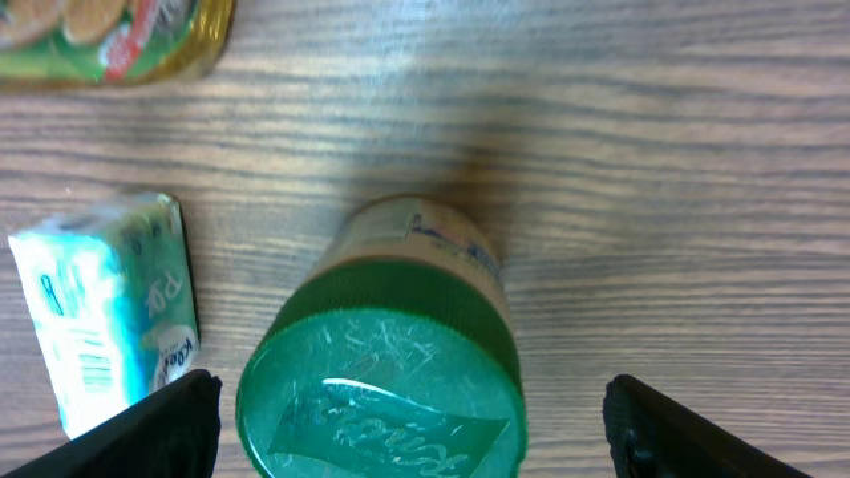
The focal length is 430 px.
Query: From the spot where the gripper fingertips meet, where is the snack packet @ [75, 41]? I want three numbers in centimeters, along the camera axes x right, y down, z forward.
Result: (-7.7, -7.8, 0.0)
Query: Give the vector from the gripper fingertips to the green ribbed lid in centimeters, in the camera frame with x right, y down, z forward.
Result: (-0.8, -0.3, -1.0)
